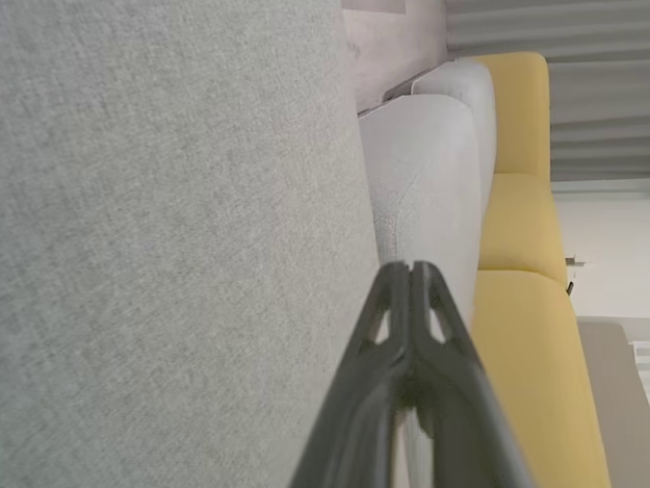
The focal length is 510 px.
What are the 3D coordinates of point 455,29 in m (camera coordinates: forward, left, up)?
(3.307, -0.872, 1.447)

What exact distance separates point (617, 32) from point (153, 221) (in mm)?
3658

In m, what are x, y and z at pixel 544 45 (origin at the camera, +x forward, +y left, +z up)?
(3.153, -1.441, 1.317)

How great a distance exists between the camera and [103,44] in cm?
14.6

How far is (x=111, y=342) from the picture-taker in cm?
14.8

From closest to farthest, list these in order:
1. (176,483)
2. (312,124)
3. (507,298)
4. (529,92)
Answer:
(176,483)
(312,124)
(507,298)
(529,92)

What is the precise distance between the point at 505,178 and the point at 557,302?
1.243 metres

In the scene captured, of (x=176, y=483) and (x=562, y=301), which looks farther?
(x=562, y=301)

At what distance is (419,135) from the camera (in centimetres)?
98.1

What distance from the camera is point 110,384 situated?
0.148 metres

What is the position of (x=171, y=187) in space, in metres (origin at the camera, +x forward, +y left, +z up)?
(0.169, 0.047, 0.018)

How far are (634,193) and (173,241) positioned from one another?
3.517 m

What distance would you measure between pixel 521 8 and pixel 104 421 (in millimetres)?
3621

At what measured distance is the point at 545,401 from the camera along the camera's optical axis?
3.529ft

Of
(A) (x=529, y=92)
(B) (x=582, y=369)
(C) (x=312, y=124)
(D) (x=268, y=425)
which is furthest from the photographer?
(A) (x=529, y=92)

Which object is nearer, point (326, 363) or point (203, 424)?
point (203, 424)

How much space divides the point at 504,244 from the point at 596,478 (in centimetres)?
102.3

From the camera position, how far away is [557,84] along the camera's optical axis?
3218mm

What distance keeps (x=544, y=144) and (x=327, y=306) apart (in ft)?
8.939

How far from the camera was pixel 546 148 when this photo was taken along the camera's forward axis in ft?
8.756

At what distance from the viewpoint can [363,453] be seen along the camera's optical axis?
0.064 metres

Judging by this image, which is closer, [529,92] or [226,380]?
[226,380]

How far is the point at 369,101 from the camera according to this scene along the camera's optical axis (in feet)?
5.407
